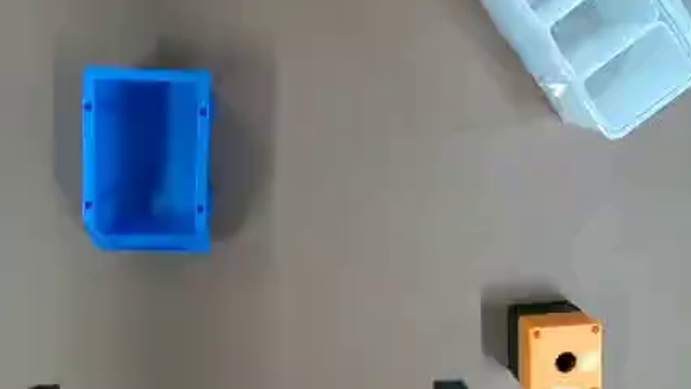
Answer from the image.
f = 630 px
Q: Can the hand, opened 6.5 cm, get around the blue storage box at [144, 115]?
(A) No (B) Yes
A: (A) No
